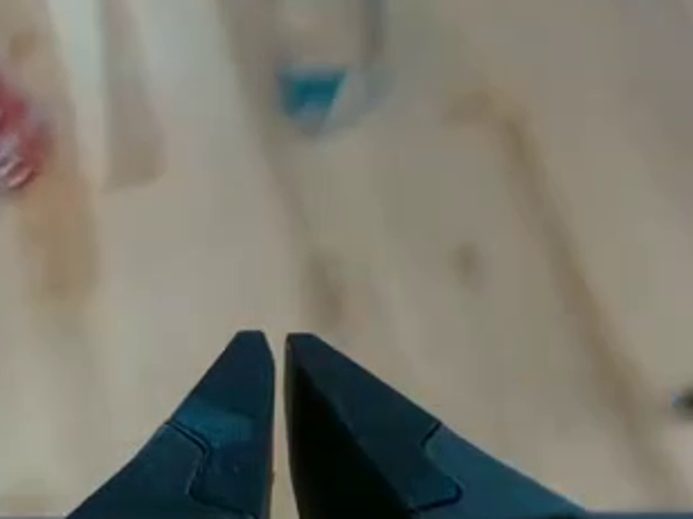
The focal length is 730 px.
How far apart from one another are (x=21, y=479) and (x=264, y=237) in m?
0.16

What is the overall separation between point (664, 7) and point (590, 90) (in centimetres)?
5.9

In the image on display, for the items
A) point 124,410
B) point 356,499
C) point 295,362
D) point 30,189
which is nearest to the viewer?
point 356,499

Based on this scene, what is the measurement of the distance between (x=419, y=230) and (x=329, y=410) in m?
0.28

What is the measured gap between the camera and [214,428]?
73 mm

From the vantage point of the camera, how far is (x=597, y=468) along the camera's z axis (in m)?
0.33

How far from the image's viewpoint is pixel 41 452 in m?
0.33

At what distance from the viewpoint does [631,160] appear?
14.49 inches

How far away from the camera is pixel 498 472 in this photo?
69 mm

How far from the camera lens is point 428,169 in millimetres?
368

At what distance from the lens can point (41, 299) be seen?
0.35 metres

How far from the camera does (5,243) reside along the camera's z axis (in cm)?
35.7

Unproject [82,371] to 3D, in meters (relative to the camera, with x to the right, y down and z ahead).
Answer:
(-0.128, 0.055, 0.341)

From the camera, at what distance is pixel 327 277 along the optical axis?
35.4cm

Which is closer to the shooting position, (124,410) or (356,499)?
(356,499)

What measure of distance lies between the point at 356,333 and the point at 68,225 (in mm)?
155

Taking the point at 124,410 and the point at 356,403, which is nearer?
the point at 356,403

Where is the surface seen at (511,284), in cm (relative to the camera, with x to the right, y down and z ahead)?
(7.4, 1.1, 35.3)

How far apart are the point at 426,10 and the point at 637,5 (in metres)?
0.10

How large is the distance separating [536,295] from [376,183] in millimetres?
90

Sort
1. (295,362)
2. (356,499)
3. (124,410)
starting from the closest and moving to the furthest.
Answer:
(356,499) → (295,362) → (124,410)

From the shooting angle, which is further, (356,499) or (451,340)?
(451,340)

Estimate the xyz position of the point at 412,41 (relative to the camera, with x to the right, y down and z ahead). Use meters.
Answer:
(0.033, -0.112, 0.385)
